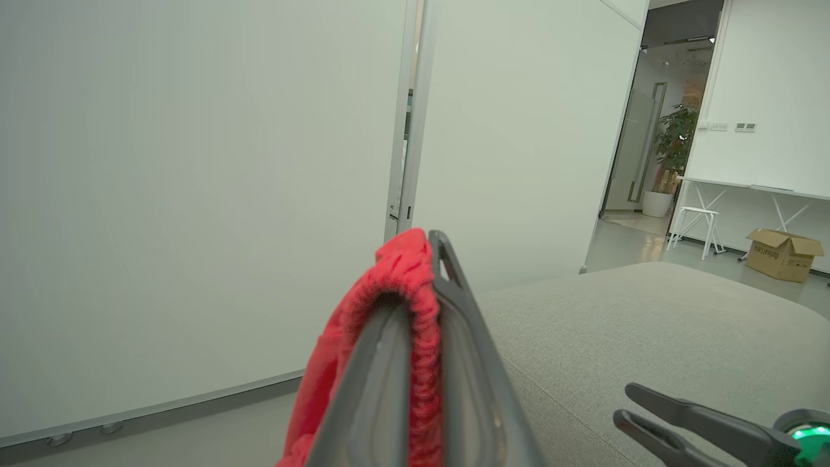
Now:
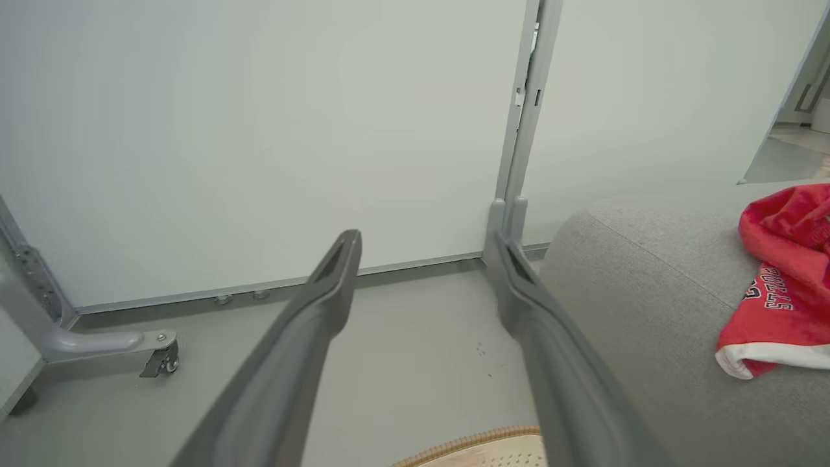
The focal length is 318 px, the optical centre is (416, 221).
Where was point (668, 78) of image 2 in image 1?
[509, 196]
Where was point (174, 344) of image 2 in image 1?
out of view
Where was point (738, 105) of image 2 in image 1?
[566, 212]
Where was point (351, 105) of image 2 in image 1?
[230, 223]
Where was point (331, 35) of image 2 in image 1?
[212, 164]
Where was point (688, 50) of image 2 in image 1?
[521, 176]
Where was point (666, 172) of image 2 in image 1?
[522, 266]
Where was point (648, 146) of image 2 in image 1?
[503, 247]
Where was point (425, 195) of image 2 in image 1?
[308, 303]
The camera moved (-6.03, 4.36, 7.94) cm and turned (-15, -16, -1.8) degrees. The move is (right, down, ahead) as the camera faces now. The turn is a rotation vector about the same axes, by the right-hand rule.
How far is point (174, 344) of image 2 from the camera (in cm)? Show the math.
In image 1: out of view, so can't triangulate
Depth ≈ 58.6 cm
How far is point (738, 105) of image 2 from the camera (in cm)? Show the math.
In image 1: (566, 212)
Lens distortion: too large to triangulate
Depth ≈ 91.8 cm
